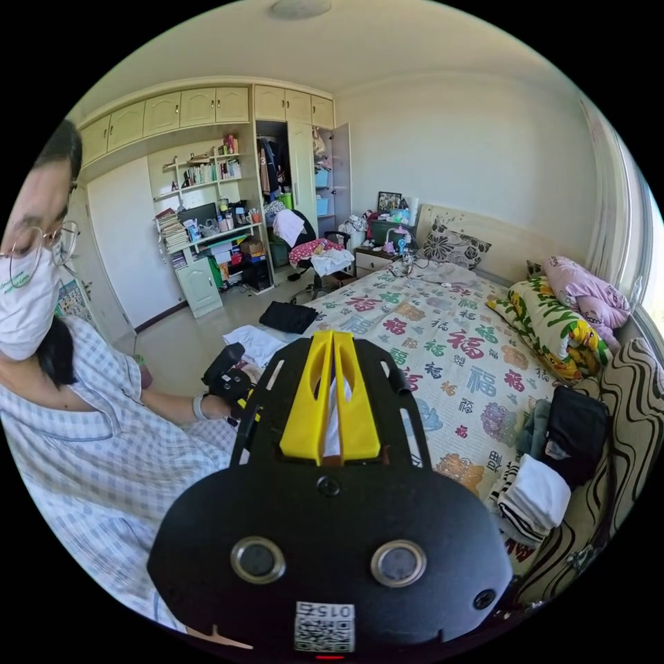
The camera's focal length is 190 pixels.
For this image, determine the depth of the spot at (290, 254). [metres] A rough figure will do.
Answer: 1.64 m.
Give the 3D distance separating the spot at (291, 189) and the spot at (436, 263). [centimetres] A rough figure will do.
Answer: 190 cm.
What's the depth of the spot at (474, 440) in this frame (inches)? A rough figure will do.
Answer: 19 in.
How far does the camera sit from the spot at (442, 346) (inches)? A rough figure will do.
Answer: 33 in.
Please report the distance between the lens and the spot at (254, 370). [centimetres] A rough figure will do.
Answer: 74 cm.
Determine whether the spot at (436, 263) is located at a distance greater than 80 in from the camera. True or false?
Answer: False.
